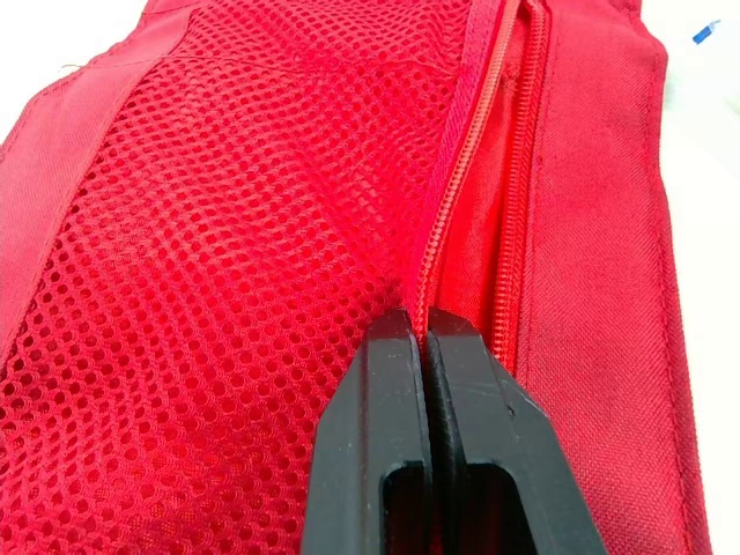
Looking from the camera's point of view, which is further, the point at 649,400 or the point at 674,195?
the point at 674,195

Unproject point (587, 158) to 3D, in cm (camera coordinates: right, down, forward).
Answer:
(5.4, -2.9, 11.2)

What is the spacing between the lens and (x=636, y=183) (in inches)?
4.33

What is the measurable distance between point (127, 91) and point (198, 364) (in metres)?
0.088

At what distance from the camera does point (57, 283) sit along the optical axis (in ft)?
0.337

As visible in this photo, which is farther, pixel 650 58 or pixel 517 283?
pixel 650 58

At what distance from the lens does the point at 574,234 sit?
10.3cm

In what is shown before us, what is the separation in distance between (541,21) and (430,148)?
0.056 m

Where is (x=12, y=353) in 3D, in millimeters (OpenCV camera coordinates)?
(-78, 17, 98)

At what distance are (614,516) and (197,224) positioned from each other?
104 mm

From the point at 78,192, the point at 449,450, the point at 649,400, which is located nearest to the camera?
the point at 449,450

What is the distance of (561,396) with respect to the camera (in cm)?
8.7

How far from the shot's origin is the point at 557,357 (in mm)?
90

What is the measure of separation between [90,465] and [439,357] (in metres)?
0.071

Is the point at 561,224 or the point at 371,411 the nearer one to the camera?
the point at 371,411

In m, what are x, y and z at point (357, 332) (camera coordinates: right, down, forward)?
(-0.003, 0.012, 0.098)

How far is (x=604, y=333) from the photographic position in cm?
9.2

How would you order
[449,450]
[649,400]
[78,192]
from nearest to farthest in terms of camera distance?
[449,450]
[649,400]
[78,192]

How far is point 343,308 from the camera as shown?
3.91 inches

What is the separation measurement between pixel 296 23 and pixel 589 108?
91 mm

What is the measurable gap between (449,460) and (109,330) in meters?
0.080

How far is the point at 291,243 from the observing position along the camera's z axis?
0.107 m

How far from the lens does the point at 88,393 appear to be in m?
0.095
